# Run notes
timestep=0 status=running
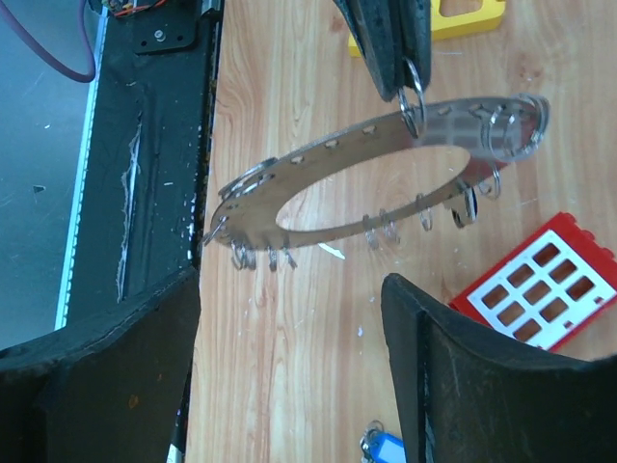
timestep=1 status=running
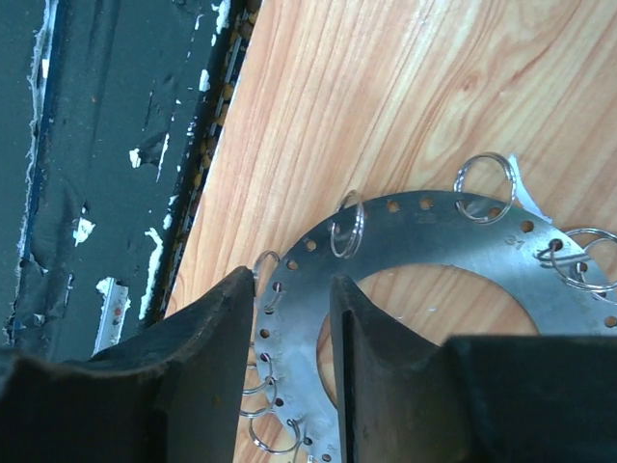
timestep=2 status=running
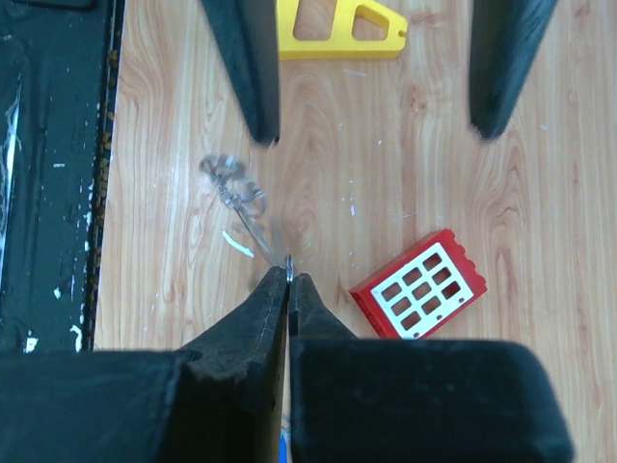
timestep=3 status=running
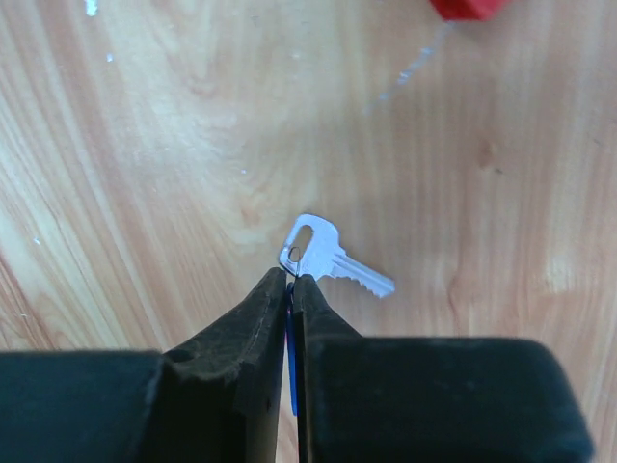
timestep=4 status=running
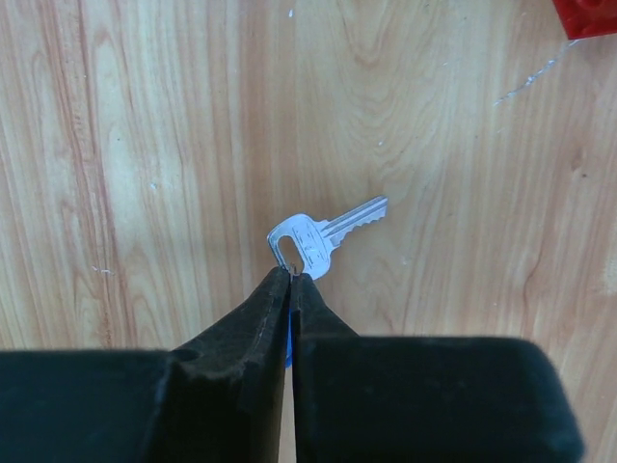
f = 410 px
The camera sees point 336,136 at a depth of 158 millimeters.
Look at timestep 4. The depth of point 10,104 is 138 millimeters.
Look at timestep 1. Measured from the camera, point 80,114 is 163 millimeters away.
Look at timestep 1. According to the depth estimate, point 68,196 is 175 millimeters from the camera.
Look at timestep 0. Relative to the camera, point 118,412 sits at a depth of 84 millimeters.
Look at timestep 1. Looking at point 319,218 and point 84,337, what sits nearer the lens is point 319,218.
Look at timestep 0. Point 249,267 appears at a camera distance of 343 millimeters.
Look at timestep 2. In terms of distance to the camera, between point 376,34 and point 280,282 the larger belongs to point 376,34.
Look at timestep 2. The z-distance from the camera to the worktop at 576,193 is 413 millimeters.
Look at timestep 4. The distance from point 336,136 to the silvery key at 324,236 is 39 millimeters.
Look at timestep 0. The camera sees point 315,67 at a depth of 376 millimeters.
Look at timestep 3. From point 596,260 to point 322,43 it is 143 millimeters.
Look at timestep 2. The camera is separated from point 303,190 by 369 millimeters.
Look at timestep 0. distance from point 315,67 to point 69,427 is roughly 361 millimeters
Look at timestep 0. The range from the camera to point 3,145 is 430 millimeters.
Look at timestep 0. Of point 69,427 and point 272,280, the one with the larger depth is point 272,280.
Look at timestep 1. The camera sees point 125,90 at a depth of 157 millimeters.
